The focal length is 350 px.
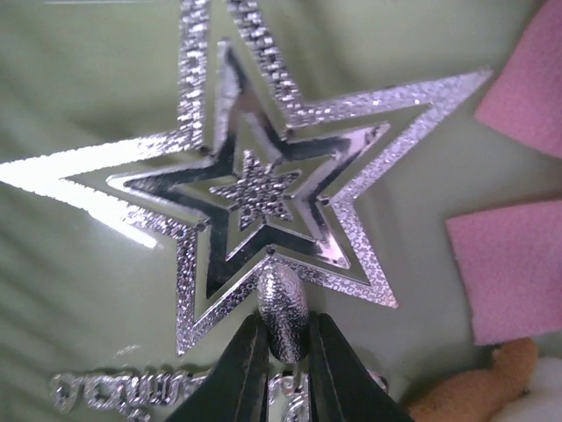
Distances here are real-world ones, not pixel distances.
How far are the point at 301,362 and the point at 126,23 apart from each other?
9.2 cm

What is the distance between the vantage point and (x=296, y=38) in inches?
2.74

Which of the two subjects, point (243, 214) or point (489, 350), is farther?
point (489, 350)

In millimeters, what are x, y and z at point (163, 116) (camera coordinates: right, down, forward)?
(-25, -21, 76)

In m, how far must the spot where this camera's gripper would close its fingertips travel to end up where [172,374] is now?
0.035

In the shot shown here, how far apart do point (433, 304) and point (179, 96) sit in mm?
85

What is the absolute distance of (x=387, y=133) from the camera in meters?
0.073

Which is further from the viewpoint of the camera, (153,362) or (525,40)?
(153,362)

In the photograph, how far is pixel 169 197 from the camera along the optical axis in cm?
7.5

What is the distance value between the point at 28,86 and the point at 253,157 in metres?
0.050

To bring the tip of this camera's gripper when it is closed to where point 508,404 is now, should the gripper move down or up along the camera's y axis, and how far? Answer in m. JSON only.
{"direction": "down", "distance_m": 0.022}

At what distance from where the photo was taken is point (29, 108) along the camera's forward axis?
0.074 meters

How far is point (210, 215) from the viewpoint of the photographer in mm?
77

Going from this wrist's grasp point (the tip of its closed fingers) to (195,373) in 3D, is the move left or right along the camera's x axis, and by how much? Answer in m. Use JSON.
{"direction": "left", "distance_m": 0.026}

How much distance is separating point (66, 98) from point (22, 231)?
3.5cm

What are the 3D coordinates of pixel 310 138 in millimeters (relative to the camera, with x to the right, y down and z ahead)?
(7, -15, 72)

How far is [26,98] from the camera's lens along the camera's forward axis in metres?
0.073

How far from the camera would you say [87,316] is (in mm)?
90

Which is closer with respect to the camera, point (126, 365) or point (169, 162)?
point (169, 162)

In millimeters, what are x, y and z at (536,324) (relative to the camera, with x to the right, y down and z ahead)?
(72, 31, 95)

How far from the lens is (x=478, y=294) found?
0.304 ft

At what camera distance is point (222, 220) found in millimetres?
78

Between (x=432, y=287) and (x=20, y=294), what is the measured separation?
10.8 centimetres

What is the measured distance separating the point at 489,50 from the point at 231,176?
0.064 m

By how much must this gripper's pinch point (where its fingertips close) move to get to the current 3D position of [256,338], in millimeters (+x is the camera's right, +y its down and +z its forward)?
(-7, -5, -20)
